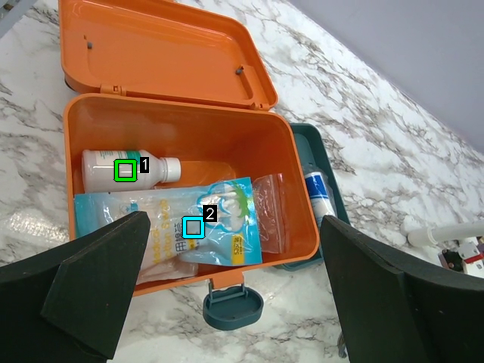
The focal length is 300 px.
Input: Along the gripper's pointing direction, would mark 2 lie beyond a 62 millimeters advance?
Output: Yes.
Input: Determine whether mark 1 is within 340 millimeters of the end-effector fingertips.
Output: Yes.
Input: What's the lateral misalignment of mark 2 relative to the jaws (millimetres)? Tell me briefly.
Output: The left/right displacement of mark 2 relative to the tool tip is 45 millimeters left.
